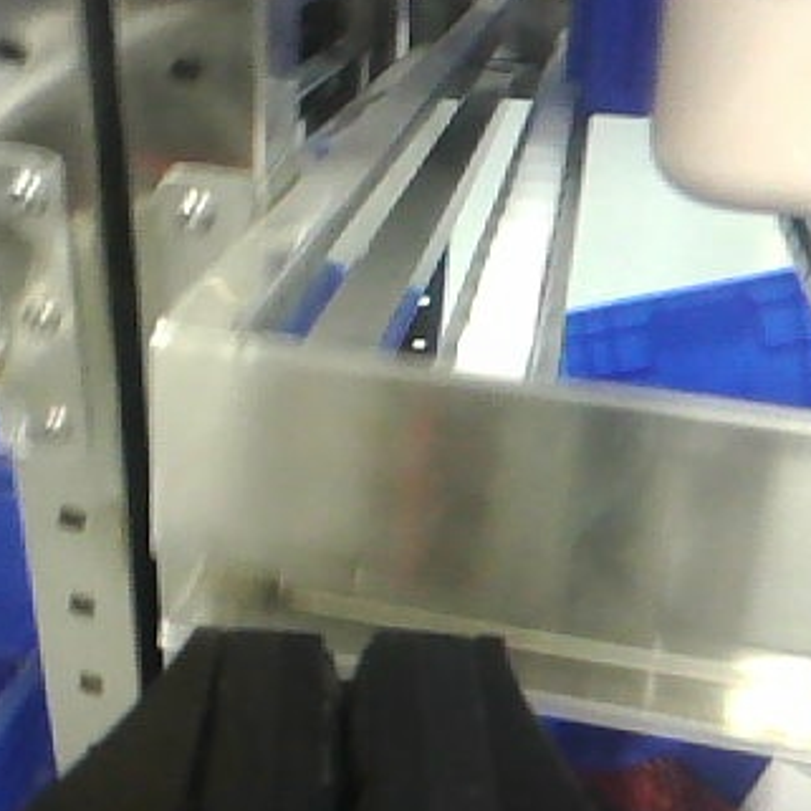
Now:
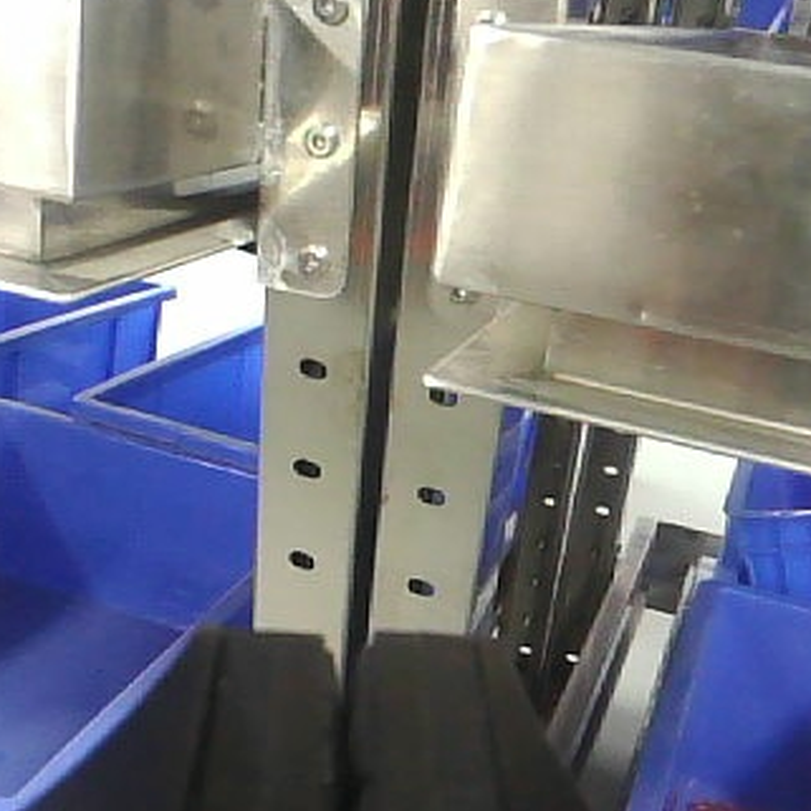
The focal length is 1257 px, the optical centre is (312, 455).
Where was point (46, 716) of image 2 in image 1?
out of view
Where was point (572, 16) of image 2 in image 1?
[271, 215]
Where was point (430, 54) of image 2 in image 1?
[138, 248]
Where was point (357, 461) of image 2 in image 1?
[130, 607]
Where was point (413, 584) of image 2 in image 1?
hidden
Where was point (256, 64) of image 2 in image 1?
out of view
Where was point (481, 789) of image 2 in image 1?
on the gripper
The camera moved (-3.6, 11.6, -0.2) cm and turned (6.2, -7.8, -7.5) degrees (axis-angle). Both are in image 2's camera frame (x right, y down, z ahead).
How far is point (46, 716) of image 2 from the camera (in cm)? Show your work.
Same point in image 1: out of view, so can't triangulate
Depth ≈ 100.6 cm
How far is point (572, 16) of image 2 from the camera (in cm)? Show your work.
Same point in image 1: (271, 215)
Lens distortion: small
With the camera's turn undone = (271, 215) rotated by (-6.2, 7.8, 7.5) degrees = (464, 360)
Parallax in y = 360 - 16 = 344 px
Pixels from centre = 360 - 455 = -95 px
Depth = (focal length · move down - pixels from centre · move ahead) / parallax = (1257 · 11.6 - (-95) · (-0.2)) / 344 = (14581.2 - 19) / 344 = 14562.2 / 344 = 42.3 cm
